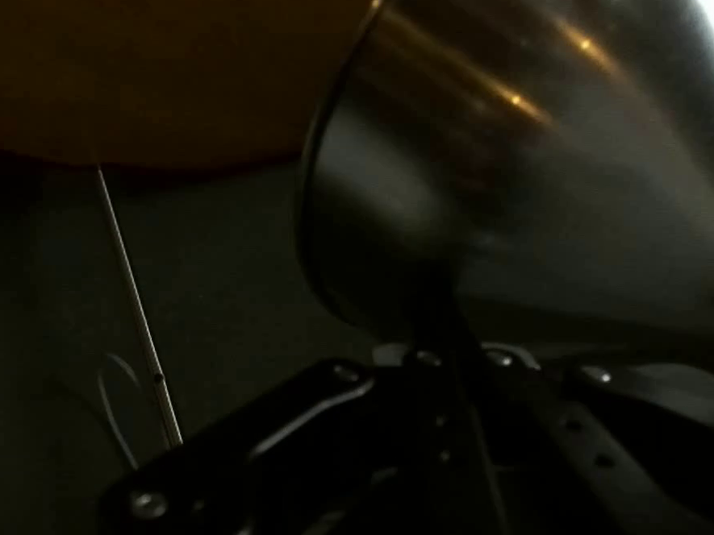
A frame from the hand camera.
the surface at [265, 379] → the surface at [157, 244] length:
11 in
additional distance the surface at [157, 244] beyond the surface at [28, 106]:
10 in
lens-to-surface at [132, 137] distance:
31 in
nearest pick (the surface at [265, 379], the surface at [56, 498]):
The surface at [56, 498]
the surface at [185, 212] depth from viewpoint:
38 in
the surface at [20, 265] distance from lens:
34 in
distance from the surface at [28, 106] to the surface at [56, 498]:
20 in
